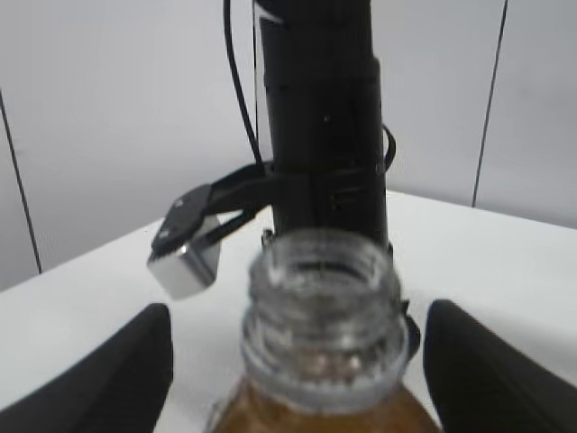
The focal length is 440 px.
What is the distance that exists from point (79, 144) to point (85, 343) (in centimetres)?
34.8

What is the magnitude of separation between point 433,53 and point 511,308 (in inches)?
13.36

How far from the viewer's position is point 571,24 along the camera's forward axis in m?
0.478

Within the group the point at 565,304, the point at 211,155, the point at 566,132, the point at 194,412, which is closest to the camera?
the point at 194,412

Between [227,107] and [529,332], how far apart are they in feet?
1.875

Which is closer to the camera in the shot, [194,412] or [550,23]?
[194,412]

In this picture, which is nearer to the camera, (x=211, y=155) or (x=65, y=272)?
(x=65, y=272)

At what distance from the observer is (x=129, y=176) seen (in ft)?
2.190

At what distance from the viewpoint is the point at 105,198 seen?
2.134 feet

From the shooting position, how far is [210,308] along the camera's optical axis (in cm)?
37.9

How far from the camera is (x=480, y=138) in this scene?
0.570m

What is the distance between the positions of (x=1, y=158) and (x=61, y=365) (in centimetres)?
34.5

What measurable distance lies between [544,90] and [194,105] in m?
0.489

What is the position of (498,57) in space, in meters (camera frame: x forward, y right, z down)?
(0.529, 0.248, -0.171)

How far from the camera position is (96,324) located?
1.171ft

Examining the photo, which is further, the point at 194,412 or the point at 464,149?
the point at 464,149

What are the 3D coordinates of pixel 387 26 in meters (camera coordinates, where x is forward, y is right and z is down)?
(0.590, 0.131, -0.231)

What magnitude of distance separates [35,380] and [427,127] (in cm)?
52.1

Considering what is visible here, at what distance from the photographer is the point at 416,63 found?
1.922 ft

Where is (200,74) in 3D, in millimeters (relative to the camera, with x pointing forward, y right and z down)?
(710, -140, -203)

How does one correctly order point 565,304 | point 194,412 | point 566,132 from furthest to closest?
1. point 566,132
2. point 565,304
3. point 194,412

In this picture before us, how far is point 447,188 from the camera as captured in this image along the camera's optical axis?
61.6 centimetres

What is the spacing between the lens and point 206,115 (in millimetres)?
739
